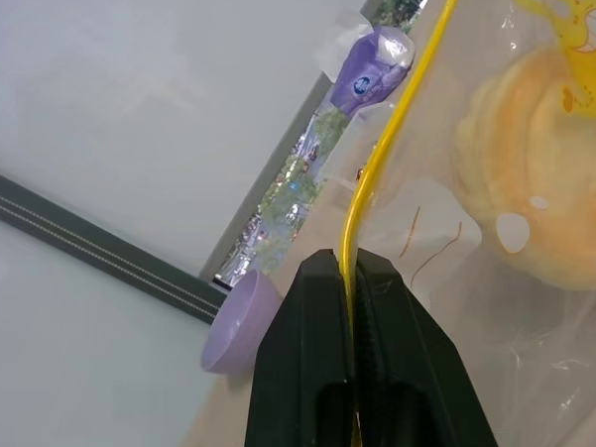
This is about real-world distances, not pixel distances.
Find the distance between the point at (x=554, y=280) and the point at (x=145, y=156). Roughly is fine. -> 66 cm.
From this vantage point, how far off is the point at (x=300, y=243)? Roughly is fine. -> 48 cm.
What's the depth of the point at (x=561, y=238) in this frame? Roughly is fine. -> 14 cm.
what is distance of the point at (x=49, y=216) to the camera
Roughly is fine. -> 66 cm.
